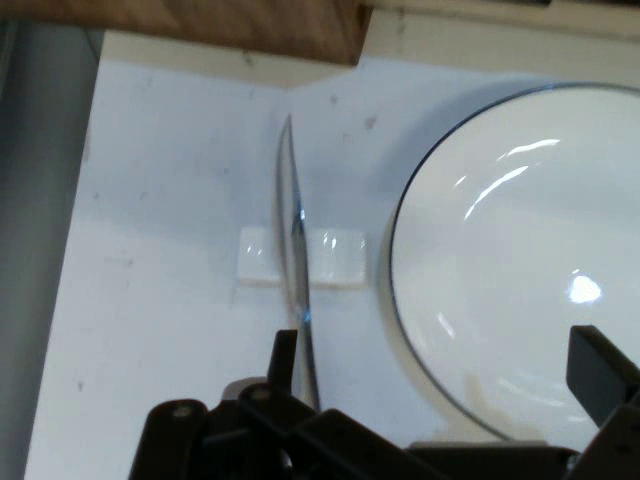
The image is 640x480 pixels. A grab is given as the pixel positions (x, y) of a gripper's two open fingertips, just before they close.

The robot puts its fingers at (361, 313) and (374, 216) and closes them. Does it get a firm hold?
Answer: No

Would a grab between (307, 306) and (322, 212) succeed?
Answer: Yes

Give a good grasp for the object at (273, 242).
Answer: [[291, 315], [319, 203]]

